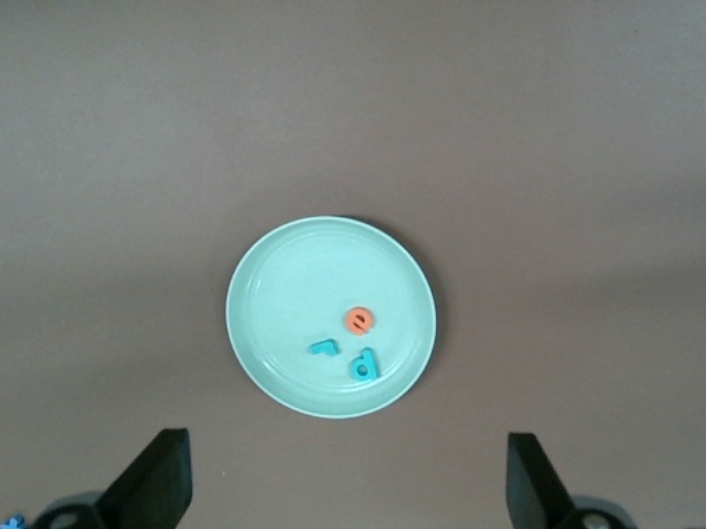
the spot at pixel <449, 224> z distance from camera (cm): 49.2
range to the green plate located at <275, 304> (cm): 53.3
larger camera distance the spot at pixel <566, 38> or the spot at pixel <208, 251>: spot at pixel <208, 251>
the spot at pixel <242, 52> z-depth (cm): 48.6
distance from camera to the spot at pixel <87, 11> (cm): 50.1
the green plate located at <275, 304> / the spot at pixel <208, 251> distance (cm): 8.3
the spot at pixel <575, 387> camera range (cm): 50.9
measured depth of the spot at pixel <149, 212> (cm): 53.7
